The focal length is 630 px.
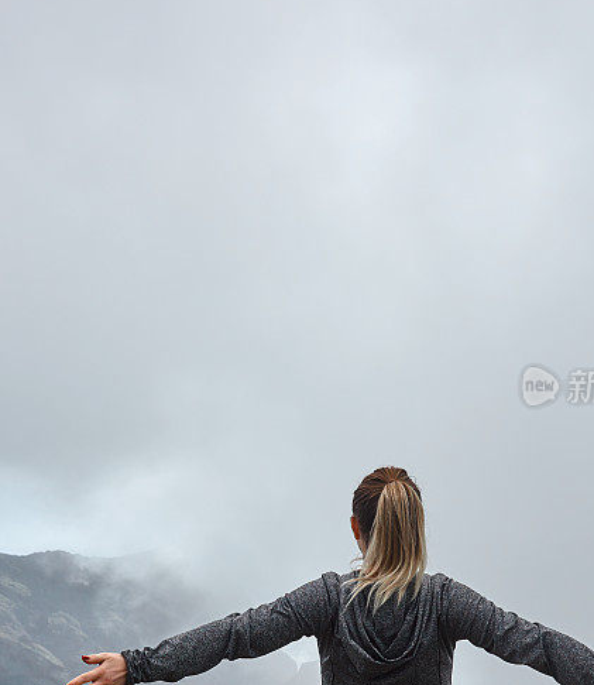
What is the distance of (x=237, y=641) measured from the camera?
3810 mm

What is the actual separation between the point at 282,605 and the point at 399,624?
77cm

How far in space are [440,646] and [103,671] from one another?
205 centimetres

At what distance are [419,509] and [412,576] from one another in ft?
1.37

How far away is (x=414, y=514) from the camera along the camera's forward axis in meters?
3.78

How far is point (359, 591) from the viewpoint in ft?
12.2

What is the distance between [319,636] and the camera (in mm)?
3919

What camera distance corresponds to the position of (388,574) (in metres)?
3.67

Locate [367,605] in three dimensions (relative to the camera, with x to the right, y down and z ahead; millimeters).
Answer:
(436, 1680, 3697)

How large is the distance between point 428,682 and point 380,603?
63 centimetres

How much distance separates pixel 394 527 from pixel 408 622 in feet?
1.84

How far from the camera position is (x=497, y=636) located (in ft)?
12.1

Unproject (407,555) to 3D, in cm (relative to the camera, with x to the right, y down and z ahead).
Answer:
(68, 137, 371)

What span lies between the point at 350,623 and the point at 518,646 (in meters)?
1.03

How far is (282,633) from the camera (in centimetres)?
383

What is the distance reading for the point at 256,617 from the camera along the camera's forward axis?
153 inches

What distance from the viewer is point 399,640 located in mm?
3557

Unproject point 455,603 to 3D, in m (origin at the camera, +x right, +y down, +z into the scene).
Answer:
(0.98, 1.69, 3.72)
